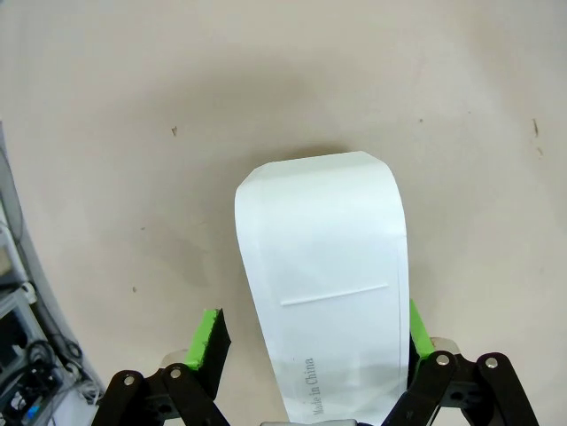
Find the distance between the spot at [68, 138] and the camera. It's about 148 millimetres away.
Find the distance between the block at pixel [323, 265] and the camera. It's about 88 millimetres away.
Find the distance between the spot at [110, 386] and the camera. It's about 83 millimetres away.
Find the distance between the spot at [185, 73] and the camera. It's about 137 millimetres away.
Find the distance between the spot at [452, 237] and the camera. It's about 156 millimetres away.
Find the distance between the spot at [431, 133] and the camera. It's about 140 millimetres away.
